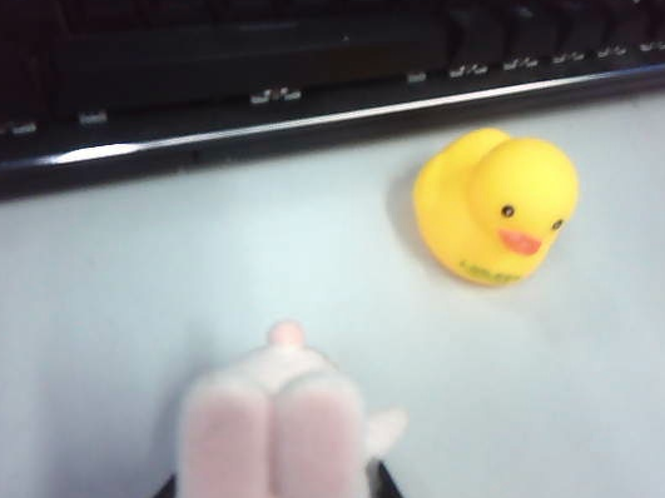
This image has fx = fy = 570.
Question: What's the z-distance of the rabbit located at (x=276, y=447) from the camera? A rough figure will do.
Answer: approx. 86 mm

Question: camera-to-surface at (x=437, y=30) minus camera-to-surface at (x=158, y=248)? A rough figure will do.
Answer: approx. 27 mm

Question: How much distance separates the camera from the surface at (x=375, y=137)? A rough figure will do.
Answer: approx. 201 mm

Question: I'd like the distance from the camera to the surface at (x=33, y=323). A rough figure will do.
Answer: approx. 133 mm

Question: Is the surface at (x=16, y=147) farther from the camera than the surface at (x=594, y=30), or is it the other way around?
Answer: the surface at (x=594, y=30)

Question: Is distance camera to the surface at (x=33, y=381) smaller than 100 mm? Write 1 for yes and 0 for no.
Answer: 0

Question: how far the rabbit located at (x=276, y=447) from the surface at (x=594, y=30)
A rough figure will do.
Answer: approx. 194 mm

